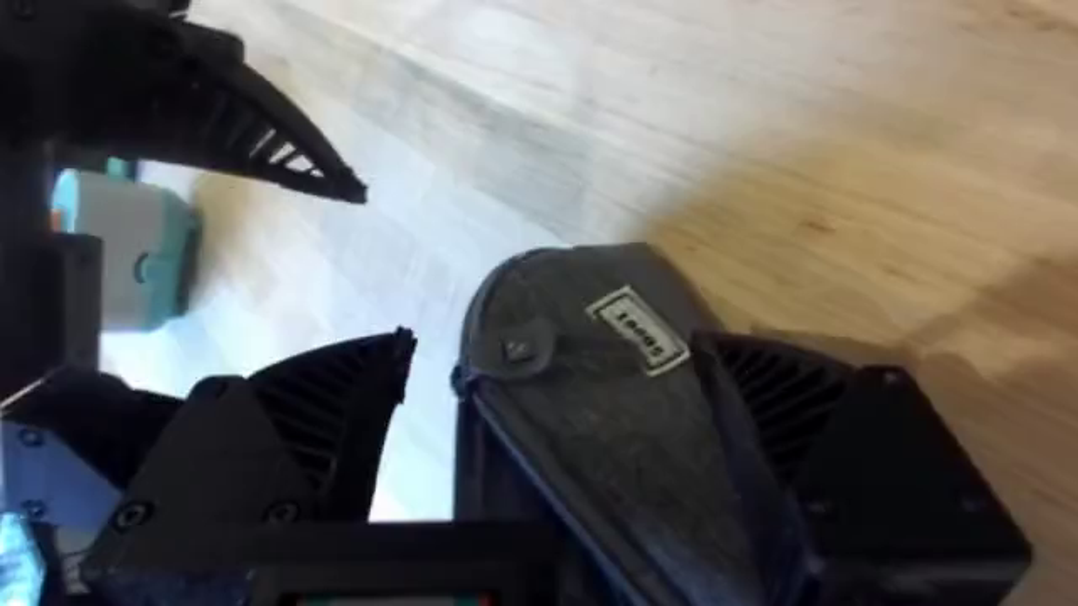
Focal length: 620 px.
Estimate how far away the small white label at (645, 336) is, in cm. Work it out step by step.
Real span ≈ 3.7 cm
Endpoints: (607, 296), (675, 366)
Span in the image = √((675 - 607)² + (366 - 296)²) = 98 px
Depth = focal length · real span / span in the image = 620 · 3.7 / 98 = 23.4 cm
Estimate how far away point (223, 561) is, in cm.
10.0
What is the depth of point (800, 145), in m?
0.236
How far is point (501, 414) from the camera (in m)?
0.193
